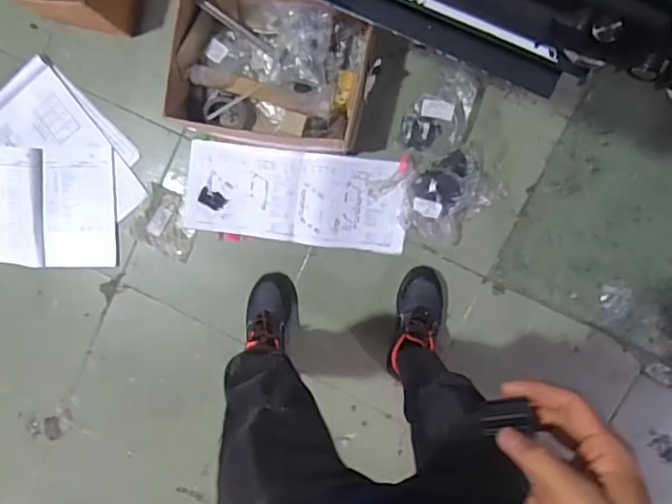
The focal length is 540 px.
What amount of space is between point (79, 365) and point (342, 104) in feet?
2.854

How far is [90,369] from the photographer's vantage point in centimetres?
125.8

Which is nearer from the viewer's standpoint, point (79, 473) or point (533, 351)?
point (533, 351)

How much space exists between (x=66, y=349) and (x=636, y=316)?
130.7 centimetres

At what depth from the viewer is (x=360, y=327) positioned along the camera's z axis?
4.201 ft

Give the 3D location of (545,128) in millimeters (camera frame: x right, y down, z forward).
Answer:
(429, -257, 1161)

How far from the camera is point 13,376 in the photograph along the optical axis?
49.62 inches

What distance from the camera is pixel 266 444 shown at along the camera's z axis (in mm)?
582

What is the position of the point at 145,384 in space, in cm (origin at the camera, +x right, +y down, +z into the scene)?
(-46.8, 32.4, 127.5)

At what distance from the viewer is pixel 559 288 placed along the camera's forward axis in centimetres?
123.5

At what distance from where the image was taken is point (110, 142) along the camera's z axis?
3.822 ft

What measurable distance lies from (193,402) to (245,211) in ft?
1.584

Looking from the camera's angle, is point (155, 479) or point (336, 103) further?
point (155, 479)

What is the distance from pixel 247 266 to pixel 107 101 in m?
0.485

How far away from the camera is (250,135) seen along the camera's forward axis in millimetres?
1152

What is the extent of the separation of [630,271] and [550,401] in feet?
3.144

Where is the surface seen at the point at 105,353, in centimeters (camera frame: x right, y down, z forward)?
(-56.2, 24.5, 125.8)

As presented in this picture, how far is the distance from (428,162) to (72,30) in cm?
81.1

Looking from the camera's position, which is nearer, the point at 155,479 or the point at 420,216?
the point at 420,216

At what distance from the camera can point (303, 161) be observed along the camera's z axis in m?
1.154

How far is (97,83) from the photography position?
1134 mm
